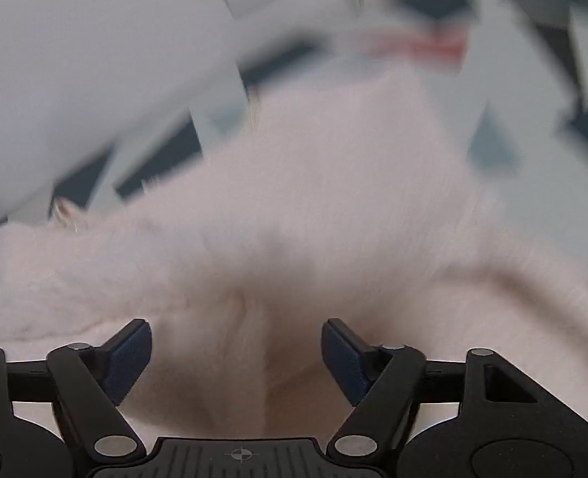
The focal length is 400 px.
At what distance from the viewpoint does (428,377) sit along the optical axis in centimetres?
8.9

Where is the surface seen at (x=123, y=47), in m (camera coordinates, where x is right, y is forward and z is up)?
(-0.177, 0.377, 0.206)

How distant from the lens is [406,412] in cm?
7.2

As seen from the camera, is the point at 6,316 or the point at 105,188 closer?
the point at 6,316

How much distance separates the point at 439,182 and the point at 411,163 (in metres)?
0.023

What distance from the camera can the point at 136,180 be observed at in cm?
37.3

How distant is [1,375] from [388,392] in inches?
3.14

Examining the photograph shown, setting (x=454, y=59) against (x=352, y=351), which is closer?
(x=352, y=351)

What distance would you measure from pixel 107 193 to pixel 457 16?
1.303 ft

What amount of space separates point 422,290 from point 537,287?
5.9cm

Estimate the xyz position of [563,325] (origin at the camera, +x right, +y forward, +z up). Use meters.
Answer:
(0.128, 0.159, -0.040)

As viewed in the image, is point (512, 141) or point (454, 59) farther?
point (454, 59)

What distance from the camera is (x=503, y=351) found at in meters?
0.168

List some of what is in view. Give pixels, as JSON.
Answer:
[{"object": "sweater", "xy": [310, 204]}]

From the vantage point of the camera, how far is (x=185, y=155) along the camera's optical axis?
1.202 feet

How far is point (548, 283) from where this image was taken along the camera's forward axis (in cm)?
16.3

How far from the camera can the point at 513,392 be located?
0.075 m

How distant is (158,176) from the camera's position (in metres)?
0.362
